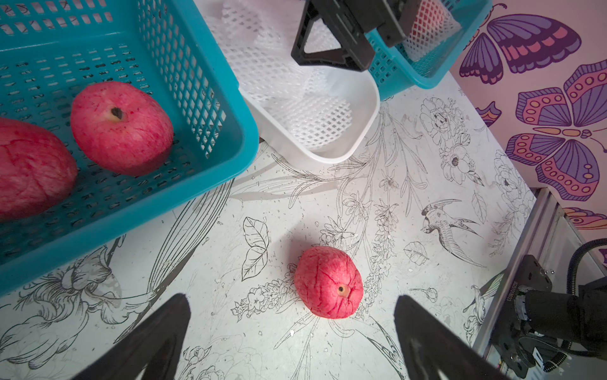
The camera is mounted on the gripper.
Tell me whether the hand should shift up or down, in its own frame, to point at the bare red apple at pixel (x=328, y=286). down
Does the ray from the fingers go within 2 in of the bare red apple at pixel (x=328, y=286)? No
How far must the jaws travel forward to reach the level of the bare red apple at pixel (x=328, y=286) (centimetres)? 8.0
